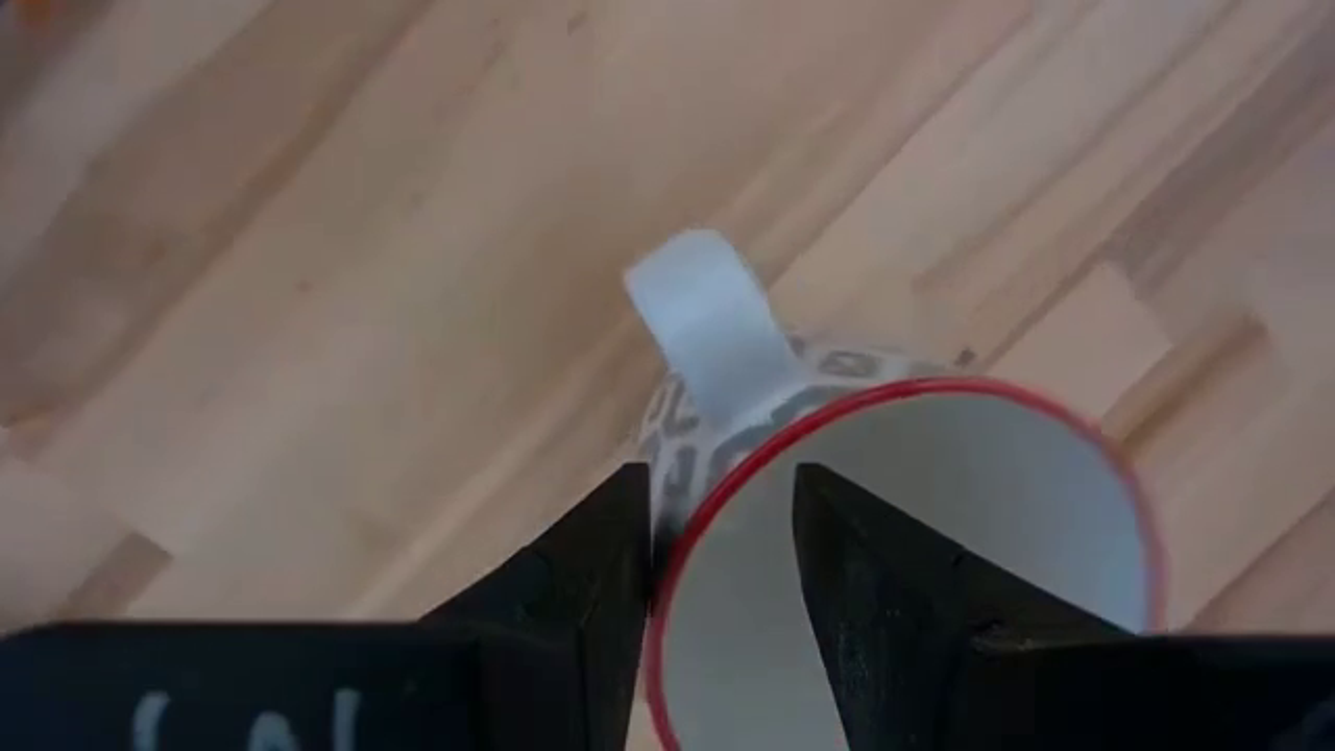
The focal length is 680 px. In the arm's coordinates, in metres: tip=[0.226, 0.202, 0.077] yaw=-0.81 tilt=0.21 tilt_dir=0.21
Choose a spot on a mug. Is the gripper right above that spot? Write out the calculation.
Mug: at (731, 437)
Where the gripper would land: (735, 501)
Error right in the image ~ -0.001 m
Error up in the image ~ 0.012 m
Image right, in the arm's axes = (cos(yaw), sin(yaw)) = (cos(-0.81), sin(-0.81)) = (0.689, -0.724)
Image up, in the arm's axes = (-sin(yaw), cos(yaw)) = (0.724, 0.689)
Move = error right * image right + error up * image up = -0.001 * (0.689, -0.724) + 0.012 * (0.724, 0.689) = (0.008, 0.009) m
Goal = tip + move = (0.226, 0.202) + (0.008, 0.009) = (0.234, 0.211) m
Length of the move = sqrt(0.008**2 + 0.009**2) = 0.012 m
Lined up (within 0.02 m)? 0.012 < 0.02, so yes
